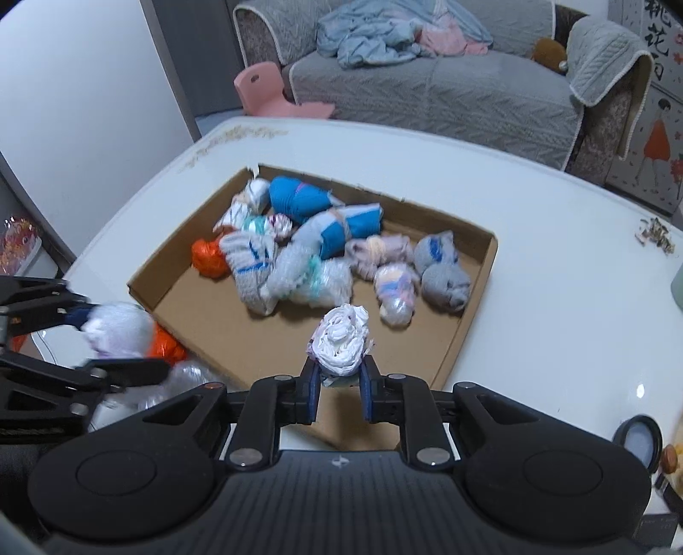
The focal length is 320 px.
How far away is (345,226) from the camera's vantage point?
0.900 ft

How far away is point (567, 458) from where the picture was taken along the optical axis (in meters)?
0.049

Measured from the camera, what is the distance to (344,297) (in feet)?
0.836

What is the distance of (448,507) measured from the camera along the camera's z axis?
0.144 ft

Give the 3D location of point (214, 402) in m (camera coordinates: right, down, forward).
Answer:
(-0.037, 0.029, 0.080)

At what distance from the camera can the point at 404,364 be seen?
235mm

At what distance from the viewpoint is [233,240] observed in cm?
26.3

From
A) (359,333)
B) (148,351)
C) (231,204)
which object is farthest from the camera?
(231,204)

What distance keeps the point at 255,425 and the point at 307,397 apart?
2.8cm

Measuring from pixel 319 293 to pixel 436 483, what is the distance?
0.206 metres

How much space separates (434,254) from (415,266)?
0.022 meters

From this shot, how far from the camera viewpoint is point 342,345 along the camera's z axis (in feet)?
0.418

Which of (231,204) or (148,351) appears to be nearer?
(148,351)

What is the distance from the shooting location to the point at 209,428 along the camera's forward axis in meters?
0.072

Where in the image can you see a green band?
(313, 273)

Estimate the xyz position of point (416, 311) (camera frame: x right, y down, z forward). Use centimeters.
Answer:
(5.9, 1.0, 26.3)

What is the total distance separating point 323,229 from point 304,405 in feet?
0.645

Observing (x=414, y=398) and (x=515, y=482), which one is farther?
(x=414, y=398)
